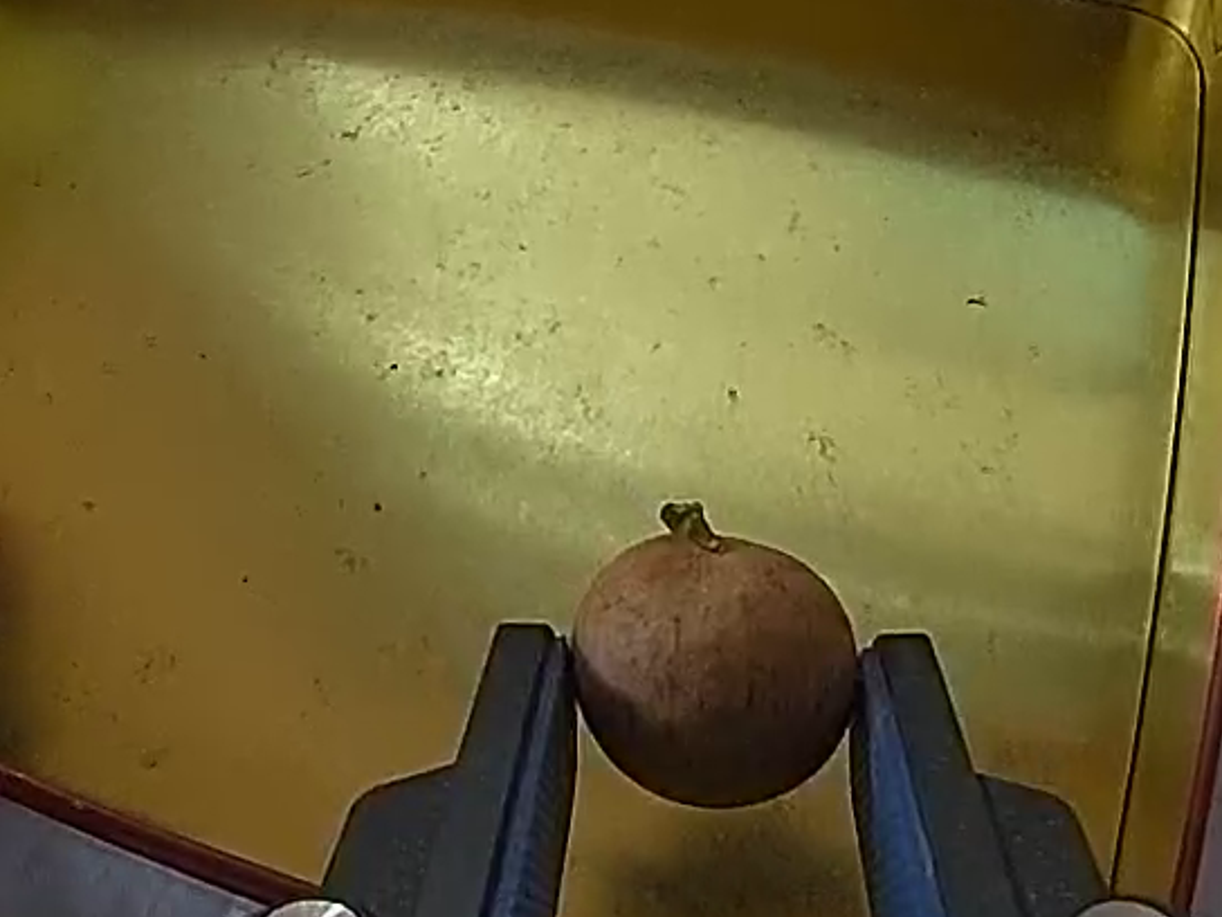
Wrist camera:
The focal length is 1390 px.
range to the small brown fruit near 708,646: 0.11 metres
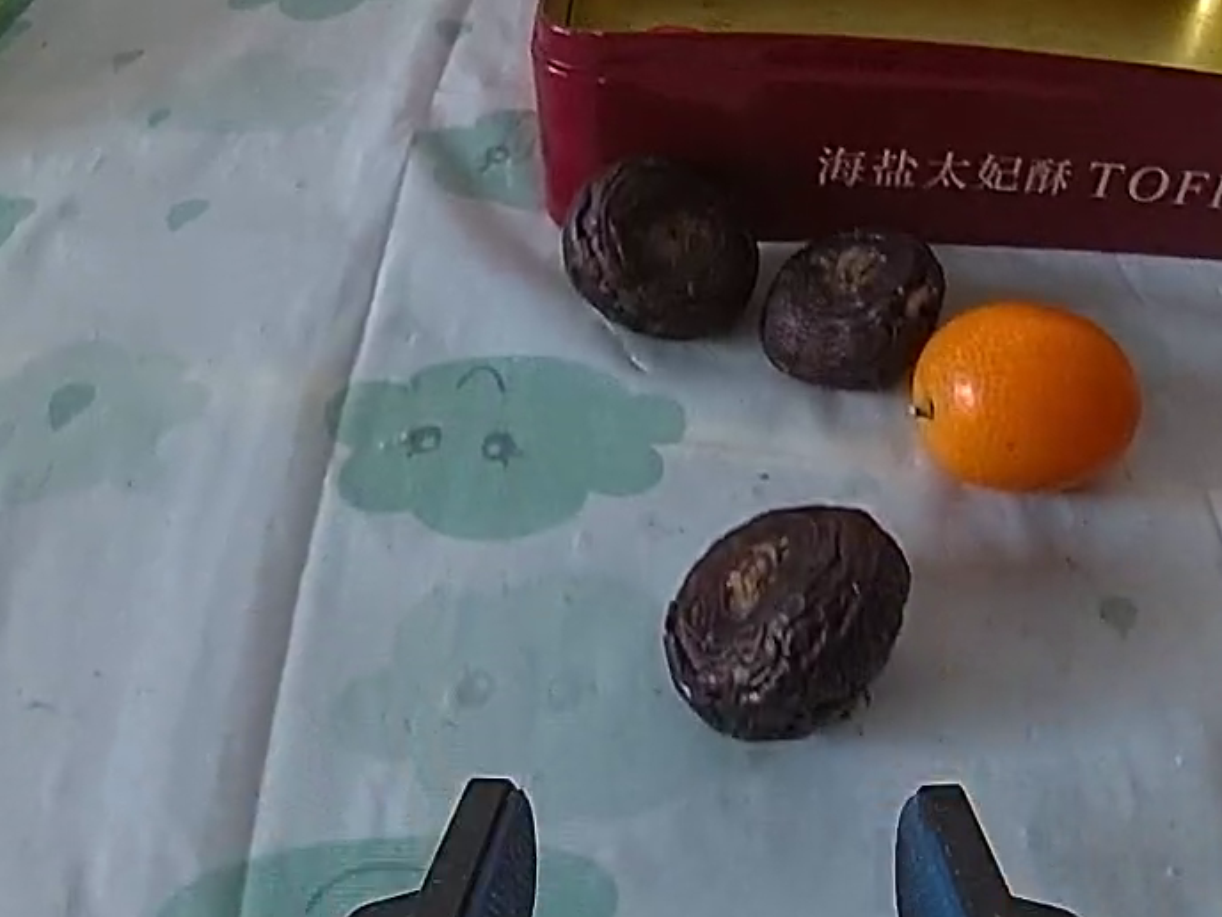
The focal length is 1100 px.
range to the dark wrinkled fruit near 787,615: 0.15 metres
